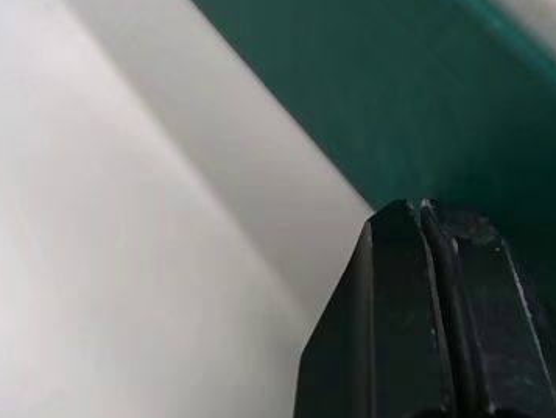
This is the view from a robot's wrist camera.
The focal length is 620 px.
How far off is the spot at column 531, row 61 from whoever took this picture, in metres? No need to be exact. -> Estimated at 0.07 m.
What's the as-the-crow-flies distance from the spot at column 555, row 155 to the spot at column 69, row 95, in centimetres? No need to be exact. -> I'd say 10 cm.
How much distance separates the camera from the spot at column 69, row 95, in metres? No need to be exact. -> Close to 0.13 m.
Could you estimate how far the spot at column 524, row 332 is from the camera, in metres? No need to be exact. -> 0.06 m from the camera.
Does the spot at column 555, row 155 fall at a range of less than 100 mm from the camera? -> yes
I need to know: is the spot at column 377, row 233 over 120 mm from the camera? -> no
